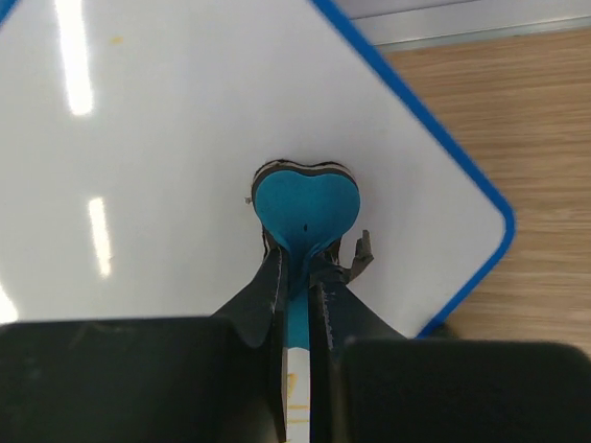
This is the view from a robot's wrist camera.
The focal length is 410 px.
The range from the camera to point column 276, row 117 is 0.135 m.
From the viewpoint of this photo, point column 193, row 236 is 0.154 m away.
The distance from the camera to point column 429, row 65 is 0.237 m.
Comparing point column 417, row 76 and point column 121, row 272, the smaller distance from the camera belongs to point column 121, row 272.
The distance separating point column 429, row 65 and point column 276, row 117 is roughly 0.145 m.
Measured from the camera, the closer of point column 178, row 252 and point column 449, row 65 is point column 178, row 252.
